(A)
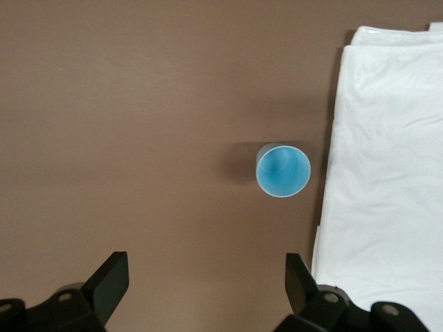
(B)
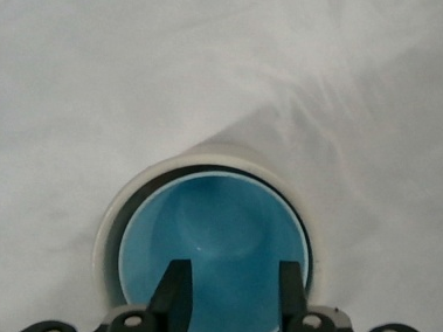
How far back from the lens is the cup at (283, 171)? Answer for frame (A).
Around 457 mm
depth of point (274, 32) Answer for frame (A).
Around 407 mm
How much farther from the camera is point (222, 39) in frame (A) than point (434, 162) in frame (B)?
154 mm
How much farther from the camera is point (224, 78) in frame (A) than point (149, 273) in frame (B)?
220 mm
